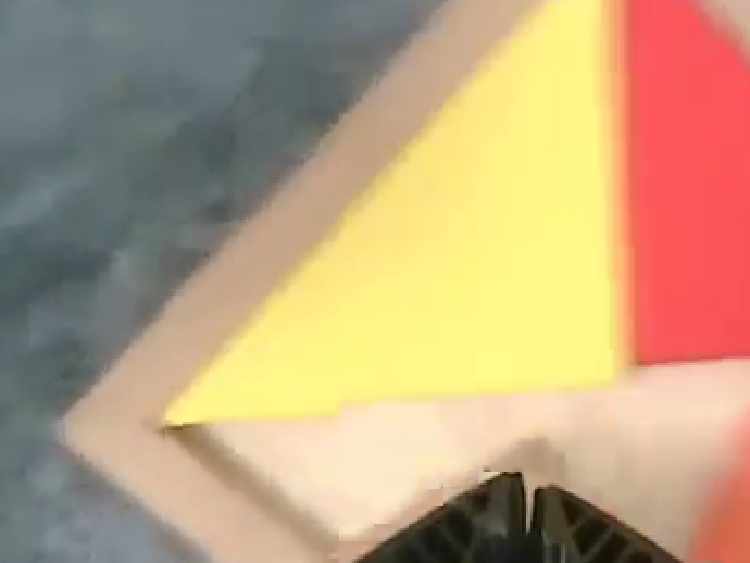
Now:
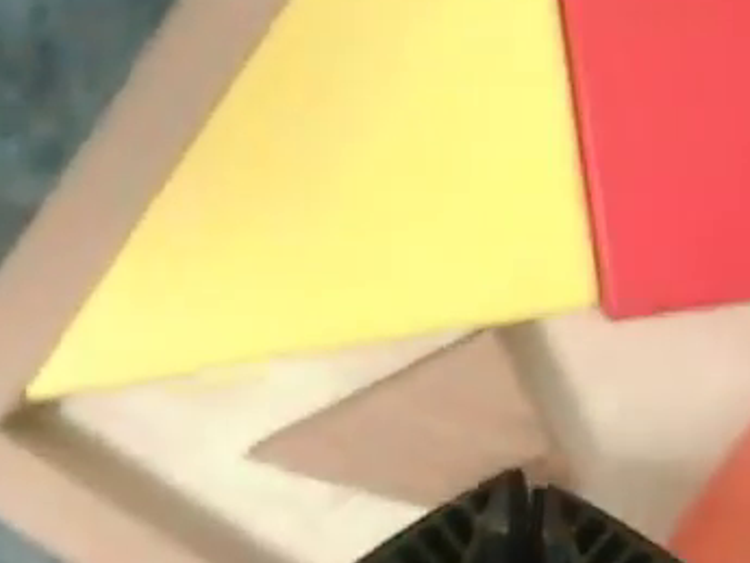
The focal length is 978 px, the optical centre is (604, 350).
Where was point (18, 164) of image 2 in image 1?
[195, 218]
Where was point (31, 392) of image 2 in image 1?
[181, 395]
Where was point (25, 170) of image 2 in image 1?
[199, 224]
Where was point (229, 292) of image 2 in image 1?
[352, 327]
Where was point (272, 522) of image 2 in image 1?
[354, 524]
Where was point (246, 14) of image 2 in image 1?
[393, 118]
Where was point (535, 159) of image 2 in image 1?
[600, 244]
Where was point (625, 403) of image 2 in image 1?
[648, 445]
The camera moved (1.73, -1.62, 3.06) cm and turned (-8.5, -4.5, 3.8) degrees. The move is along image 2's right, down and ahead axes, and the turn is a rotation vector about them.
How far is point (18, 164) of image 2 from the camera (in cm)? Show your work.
In image 1: (195, 218)
Lens distortion: small
With the camera's turn undone = (195, 218) rotated by (8.5, 4.5, -3.8) degrees = (260, 98)
Disparity in x = 260 - 18 = 242 px
Pixels from centre = 260 - 604 = -344 px
Depth = (focal length * move right - pixels from centre * move ahead) / disparity = (978 * 1.73 - (-344) * 3.06) / 242 = (1691.94 - (-1052.64)) / 242 = 2744.58 / 242 = 11.3 cm
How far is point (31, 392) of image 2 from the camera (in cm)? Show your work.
In image 1: (181, 395)
Lens distortion: small
With the camera's turn undone = (181, 395) rotated by (8.5, 4.5, -3.8) degrees = (268, 275)
Disparity in x = 268 - 31 = 237 px
Pixels from centre = 268 - 604 = -336 px
Depth = (focal length * move right - pixels from centre * move ahead) / disparity = (978 * 1.73 - (-336) * 3.06) / 237 = (1691.94 - (-1028.16)) / 237 = 2720.1 / 237 = 11.5 cm
